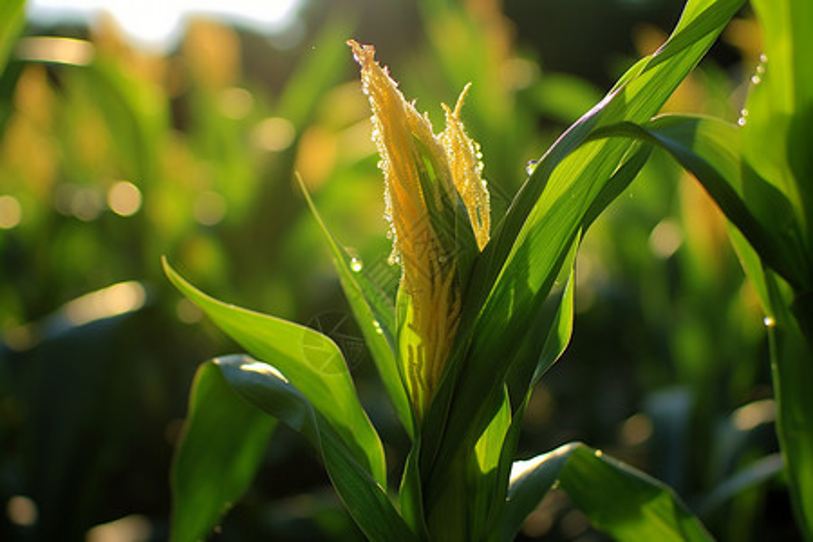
the sunlit leaf at pixel <300, 369> ↔ the yellow corn tassel at pixel <427, 219> distance ... 0.125 m
the yellow corn tassel at pixel <427, 219> depth from viewpoint ... 0.661 m
Euclidean the spot at <784, 371>–the green leaf at pixel <371, 320> ... 0.238 m
distance camera to the sunlit leaf at pixel <300, 369> ... 0.736 m
the green leaf at pixel <371, 320> depth estimate ... 0.744 m
3D dist the spot at <750, 215> to the spot at <571, 206> ... 0.098 m
